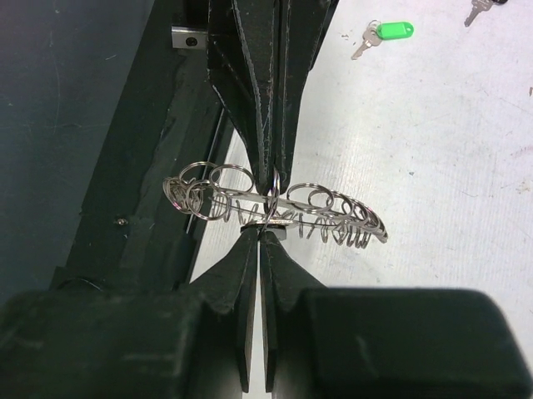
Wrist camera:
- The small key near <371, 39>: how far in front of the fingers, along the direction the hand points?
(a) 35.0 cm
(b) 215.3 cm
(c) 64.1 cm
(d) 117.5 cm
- a
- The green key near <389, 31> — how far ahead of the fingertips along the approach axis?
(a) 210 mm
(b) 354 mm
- b
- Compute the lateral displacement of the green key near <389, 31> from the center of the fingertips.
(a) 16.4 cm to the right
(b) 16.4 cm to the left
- a
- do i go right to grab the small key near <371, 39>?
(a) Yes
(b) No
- a
